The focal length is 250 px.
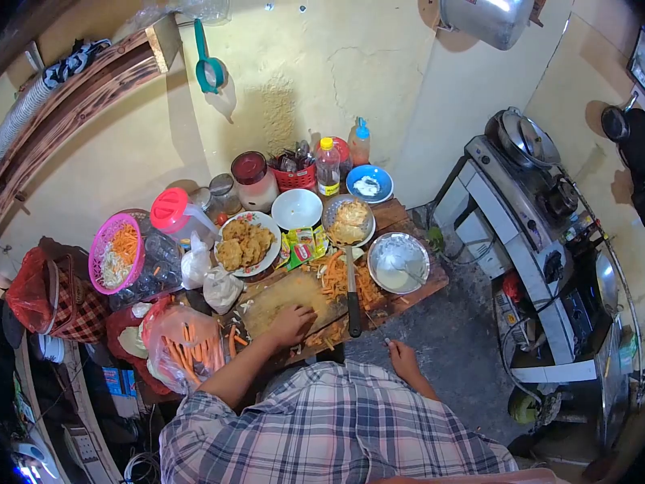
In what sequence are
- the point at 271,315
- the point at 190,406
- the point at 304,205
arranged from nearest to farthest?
the point at 190,406
the point at 271,315
the point at 304,205

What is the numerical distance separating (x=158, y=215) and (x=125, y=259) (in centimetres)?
22.7

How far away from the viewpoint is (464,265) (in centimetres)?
159.5

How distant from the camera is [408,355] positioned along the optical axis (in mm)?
544

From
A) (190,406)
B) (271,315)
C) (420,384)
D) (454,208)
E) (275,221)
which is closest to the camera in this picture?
(190,406)

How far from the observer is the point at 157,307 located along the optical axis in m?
0.592

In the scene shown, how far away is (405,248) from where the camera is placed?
28.28 inches

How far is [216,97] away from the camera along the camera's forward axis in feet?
1.688

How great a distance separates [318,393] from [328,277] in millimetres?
441

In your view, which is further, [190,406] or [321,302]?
[321,302]

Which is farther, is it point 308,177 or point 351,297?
point 308,177

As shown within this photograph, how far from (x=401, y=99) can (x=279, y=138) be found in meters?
0.466

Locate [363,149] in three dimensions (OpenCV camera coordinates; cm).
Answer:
(13.9, -31.5, 80.6)

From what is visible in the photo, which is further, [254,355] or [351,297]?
[351,297]

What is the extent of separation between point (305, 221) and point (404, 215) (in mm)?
335

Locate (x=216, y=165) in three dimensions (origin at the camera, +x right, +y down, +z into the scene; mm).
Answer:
(-335, -240, 713)

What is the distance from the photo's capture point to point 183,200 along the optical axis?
22.95 inches

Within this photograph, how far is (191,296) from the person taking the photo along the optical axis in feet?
2.211

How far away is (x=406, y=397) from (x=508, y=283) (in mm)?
1645

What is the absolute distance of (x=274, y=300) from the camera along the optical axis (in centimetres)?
68.7

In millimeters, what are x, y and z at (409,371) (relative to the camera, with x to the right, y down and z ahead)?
(205, 309, 507)

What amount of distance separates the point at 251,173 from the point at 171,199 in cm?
24.3

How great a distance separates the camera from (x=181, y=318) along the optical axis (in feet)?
2.113
